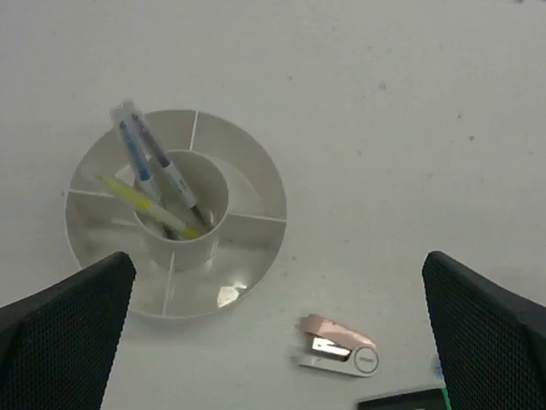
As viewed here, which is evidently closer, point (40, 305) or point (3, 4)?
point (40, 305)

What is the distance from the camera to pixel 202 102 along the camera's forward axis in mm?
459

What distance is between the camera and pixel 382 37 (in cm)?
52.0

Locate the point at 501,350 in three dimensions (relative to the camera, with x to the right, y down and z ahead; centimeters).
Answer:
(4.6, 2.9, 9.3)

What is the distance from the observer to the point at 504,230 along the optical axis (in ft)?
1.547

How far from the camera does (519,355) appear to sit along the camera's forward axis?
0.285 feet

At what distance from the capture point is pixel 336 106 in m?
0.483

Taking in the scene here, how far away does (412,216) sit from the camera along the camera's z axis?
0.459 metres

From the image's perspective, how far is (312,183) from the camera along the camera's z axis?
452mm

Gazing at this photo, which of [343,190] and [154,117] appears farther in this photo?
[343,190]

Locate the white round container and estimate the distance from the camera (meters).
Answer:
(255, 169), 0.361 meters

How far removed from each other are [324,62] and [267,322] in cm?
26.7

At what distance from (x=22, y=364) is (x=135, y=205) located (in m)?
0.210

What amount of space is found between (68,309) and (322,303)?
0.326 meters

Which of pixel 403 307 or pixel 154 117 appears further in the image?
pixel 403 307

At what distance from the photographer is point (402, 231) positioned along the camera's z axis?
0.452 meters

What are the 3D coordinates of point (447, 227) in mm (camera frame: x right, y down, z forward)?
(170, 22, 462)

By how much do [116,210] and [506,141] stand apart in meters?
0.407
